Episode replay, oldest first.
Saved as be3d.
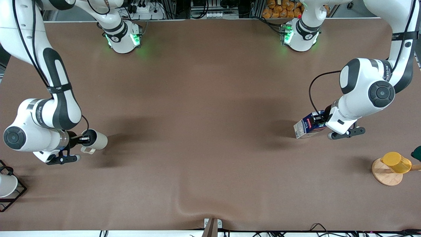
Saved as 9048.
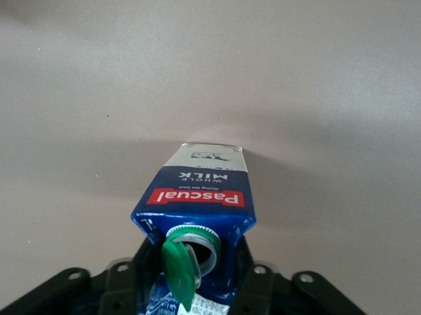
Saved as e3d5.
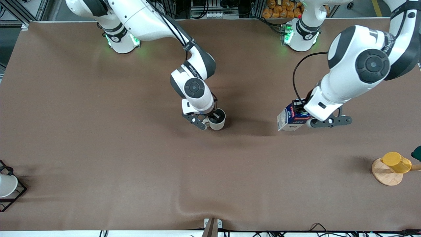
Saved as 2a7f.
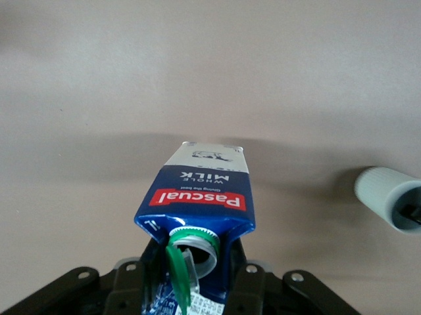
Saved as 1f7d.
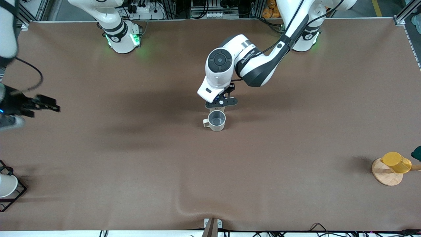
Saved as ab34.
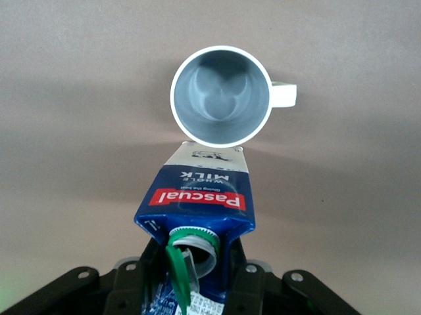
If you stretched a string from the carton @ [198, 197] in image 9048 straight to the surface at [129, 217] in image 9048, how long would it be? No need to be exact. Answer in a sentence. As the crow flies, the carton @ [198, 197] in image 9048 to the surface at [129, 217] in image 9048 is 23 cm.
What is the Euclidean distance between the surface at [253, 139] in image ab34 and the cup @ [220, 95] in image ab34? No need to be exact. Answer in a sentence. In the real scene, the surface at [253, 139] in image ab34 and the cup @ [220, 95] in image ab34 are separated by 7 cm, point to point.
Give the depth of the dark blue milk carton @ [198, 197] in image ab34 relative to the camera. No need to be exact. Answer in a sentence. Seen from the camera, the dark blue milk carton @ [198, 197] in image ab34 lies at a depth of 16 cm.
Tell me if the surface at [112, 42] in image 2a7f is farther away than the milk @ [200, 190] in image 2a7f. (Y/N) Y
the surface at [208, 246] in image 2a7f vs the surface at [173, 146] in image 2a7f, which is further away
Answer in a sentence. Between the surface at [208, 246] in image 2a7f and the surface at [173, 146] in image 2a7f, the object deeper in the scene is the surface at [173, 146] in image 2a7f.
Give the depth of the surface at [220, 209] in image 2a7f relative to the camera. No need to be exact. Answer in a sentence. The depth at the surface at [220, 209] in image 2a7f is 15 cm.
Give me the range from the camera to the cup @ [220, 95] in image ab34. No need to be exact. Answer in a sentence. From where the picture was taken, the cup @ [220, 95] in image ab34 is about 29 cm away.
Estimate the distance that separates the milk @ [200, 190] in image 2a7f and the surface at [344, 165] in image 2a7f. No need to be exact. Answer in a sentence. The distance of the milk @ [200, 190] in image 2a7f from the surface at [344, 165] in image 2a7f is about 38 cm.
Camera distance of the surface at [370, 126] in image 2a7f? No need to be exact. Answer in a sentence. From where the picture was taken, the surface at [370, 126] in image 2a7f is about 44 cm away.
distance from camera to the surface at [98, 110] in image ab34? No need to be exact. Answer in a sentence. The distance from the camera to the surface at [98, 110] in image ab34 is 31 cm.
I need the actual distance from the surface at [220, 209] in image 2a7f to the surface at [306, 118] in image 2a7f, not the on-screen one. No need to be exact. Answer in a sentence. The segment joining the surface at [220, 209] in image 2a7f and the surface at [306, 118] in image 2a7f has a length of 35 cm.
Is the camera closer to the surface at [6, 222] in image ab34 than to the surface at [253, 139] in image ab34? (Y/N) N
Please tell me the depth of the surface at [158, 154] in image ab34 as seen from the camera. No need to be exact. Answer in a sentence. The distance between the camera and the surface at [158, 154] in image ab34 comes out to 32 cm.
